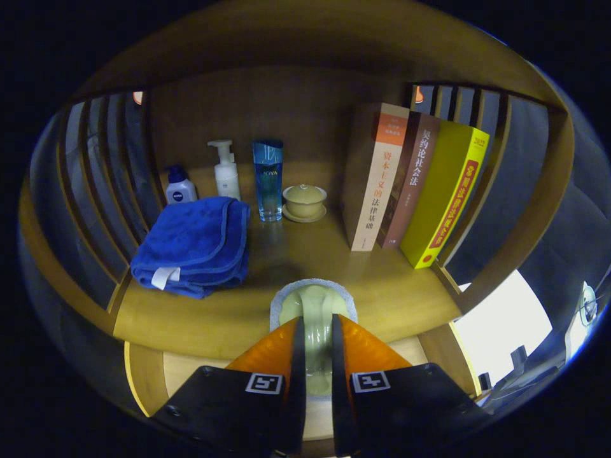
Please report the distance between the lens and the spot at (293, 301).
approximately 15.7 centimeters
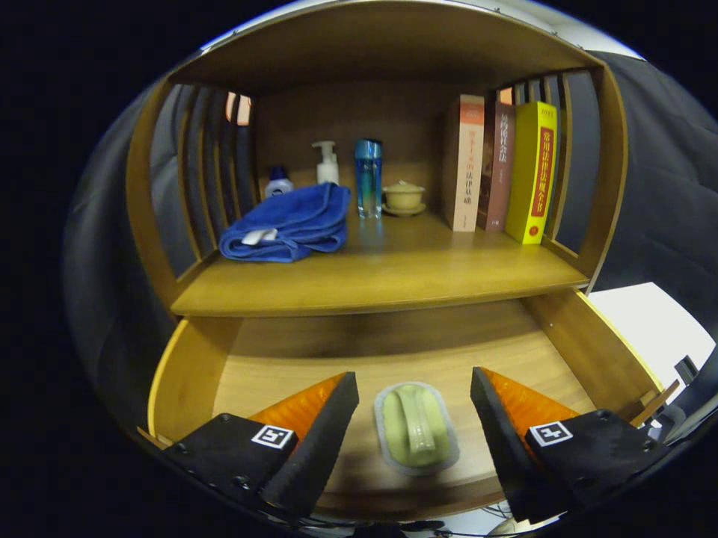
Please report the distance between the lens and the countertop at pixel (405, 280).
approximately 27.9 centimeters
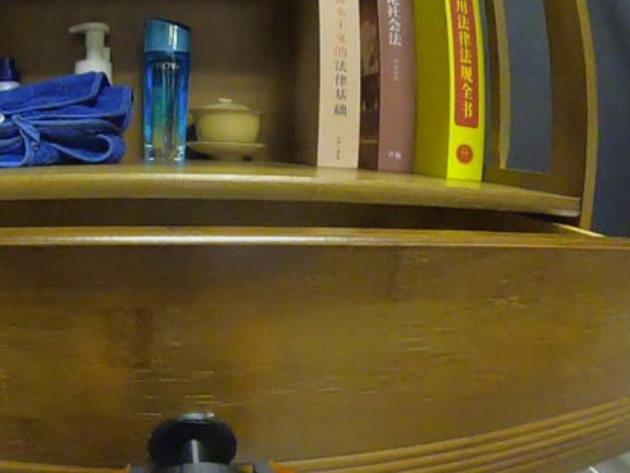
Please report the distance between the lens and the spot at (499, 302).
approximately 18.5 centimeters
